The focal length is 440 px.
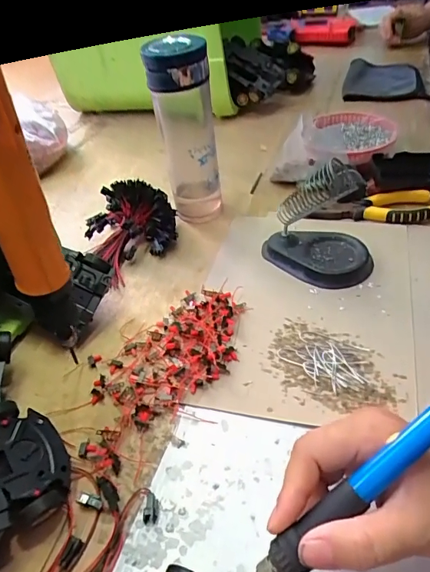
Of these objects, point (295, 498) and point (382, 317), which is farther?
point (382, 317)

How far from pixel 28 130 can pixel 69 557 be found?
0.614 meters

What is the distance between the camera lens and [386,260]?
47.7cm

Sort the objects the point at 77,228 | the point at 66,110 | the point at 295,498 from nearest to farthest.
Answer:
the point at 295,498, the point at 77,228, the point at 66,110

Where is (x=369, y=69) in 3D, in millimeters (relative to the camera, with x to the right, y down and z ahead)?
(305, -428, 858)

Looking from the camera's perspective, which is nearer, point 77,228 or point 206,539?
point 206,539

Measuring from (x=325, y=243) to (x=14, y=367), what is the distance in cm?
34.5

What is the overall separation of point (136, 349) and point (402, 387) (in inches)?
9.29

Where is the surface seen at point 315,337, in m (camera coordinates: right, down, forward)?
(0.092, 0.048, 0.400)

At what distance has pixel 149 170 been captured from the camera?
67.0 centimetres

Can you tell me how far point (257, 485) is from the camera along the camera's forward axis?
12.22 inches

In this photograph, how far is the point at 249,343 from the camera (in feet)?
1.331

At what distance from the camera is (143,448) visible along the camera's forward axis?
0.341 meters

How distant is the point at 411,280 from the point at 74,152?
2.012 feet

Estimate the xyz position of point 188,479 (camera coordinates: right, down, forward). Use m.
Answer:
(-0.019, 0.142, 0.318)

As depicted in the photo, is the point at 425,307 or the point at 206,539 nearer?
the point at 206,539

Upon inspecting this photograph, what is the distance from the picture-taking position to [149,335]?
1.383ft

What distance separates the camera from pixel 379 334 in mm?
393

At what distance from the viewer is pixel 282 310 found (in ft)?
1.409

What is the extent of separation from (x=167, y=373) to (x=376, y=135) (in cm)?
46.2

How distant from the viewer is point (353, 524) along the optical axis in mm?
199

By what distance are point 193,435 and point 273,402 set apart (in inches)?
2.73

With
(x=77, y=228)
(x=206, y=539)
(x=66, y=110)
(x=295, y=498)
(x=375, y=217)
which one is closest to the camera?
(x=295, y=498)
